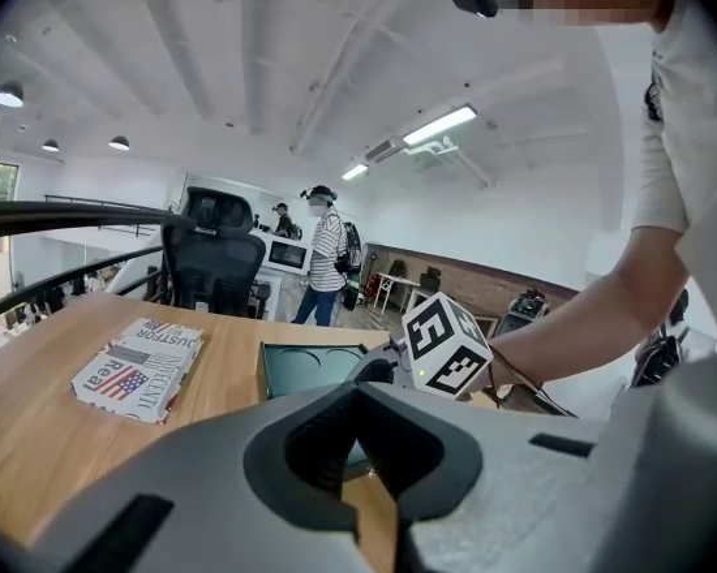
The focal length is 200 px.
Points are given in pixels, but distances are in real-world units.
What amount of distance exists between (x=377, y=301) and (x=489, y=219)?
2745 mm

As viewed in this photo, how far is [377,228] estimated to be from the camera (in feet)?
18.112

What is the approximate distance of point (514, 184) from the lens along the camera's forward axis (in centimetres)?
243.9

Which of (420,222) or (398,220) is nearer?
(420,222)

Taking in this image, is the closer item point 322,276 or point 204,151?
point 322,276

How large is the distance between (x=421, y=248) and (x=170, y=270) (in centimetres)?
409.9

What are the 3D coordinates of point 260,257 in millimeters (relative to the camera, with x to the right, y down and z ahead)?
(-449, -135, 834)

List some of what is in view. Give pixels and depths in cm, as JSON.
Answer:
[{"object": "box", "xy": [310, 365], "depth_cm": 35.1}]

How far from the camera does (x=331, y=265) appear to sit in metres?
1.626

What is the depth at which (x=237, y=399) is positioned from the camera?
284 mm

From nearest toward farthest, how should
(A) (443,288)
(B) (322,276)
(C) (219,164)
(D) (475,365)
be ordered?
(D) (475,365)
(B) (322,276)
(A) (443,288)
(C) (219,164)

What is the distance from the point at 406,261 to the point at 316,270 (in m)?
3.268

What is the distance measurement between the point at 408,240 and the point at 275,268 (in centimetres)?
362.8

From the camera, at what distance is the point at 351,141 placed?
3.757 meters

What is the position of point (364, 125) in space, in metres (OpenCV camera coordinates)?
(0.134, -3.038, 3.101)

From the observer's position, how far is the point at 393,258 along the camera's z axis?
489.9 centimetres

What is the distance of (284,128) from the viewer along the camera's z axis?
12.327 ft

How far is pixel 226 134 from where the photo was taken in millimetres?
3813
